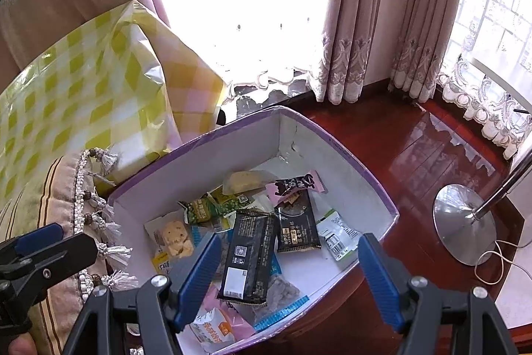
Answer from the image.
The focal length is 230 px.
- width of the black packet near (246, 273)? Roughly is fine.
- 0.06 meters
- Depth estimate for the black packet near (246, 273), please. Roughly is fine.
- 0.26 meters
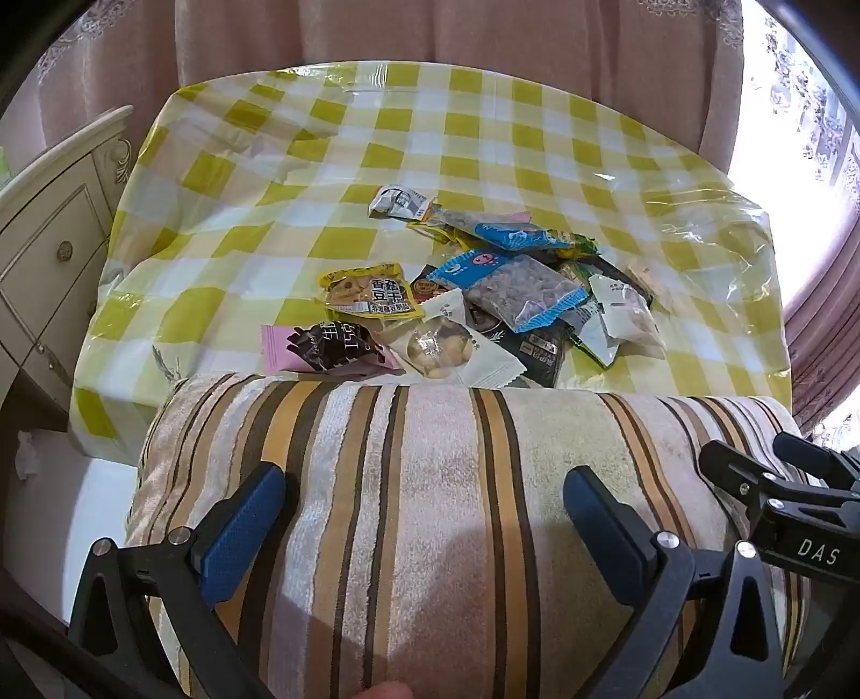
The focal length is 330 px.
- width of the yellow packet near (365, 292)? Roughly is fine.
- 0.06 meters
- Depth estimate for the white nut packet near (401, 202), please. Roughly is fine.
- 0.31 meters
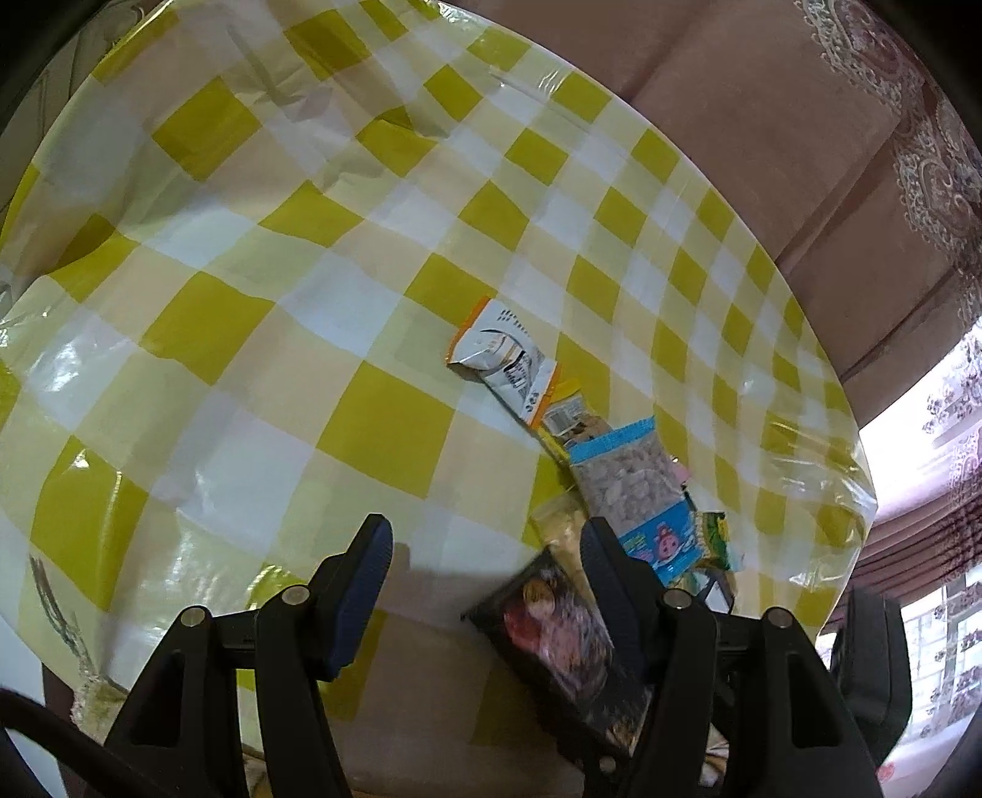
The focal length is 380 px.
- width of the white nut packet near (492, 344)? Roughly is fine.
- 0.04 meters
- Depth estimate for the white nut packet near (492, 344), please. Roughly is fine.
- 0.21 meters
